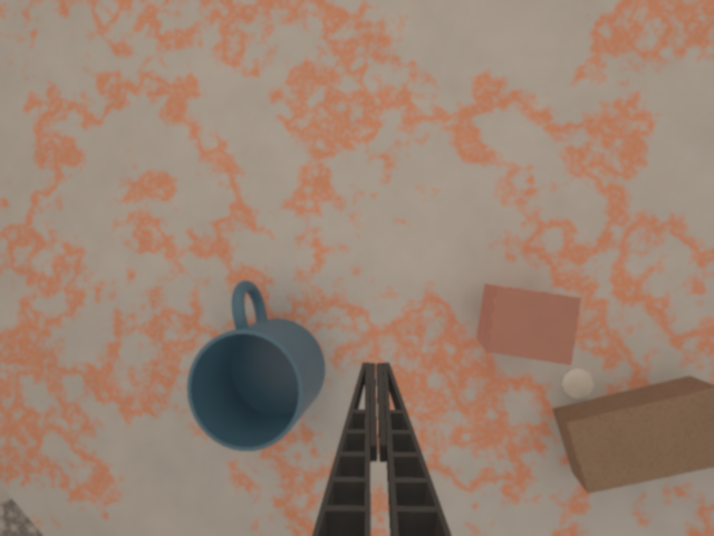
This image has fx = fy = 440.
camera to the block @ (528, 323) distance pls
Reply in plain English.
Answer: From the viewpoint of this photo, the block @ (528, 323) is 0.312 metres away.
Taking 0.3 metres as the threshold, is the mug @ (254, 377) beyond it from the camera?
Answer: yes
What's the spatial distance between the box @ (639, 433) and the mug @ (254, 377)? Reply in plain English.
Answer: In the real scene, the box @ (639, 433) and the mug @ (254, 377) are separated by 0.310 metres, point to point.
